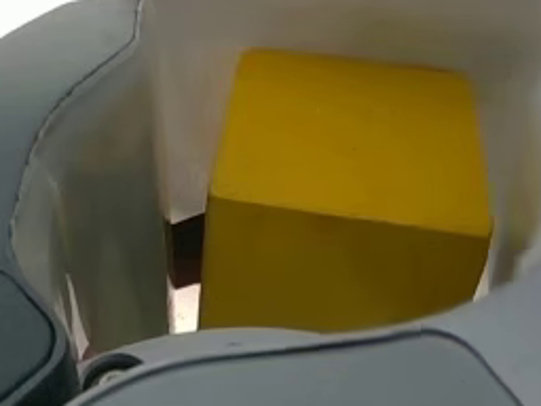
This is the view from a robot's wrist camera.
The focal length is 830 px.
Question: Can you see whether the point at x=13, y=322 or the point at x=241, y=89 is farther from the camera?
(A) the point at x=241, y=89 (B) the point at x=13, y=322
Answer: A

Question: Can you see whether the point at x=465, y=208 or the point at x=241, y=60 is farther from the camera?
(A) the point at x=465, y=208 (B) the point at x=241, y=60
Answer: B

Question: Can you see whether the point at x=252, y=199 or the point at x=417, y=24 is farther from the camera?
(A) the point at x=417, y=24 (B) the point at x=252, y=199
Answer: A

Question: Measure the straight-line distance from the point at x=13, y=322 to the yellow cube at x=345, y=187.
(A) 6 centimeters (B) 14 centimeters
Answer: A

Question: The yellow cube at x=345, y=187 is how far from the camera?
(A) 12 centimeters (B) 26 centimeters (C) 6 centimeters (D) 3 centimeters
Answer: A

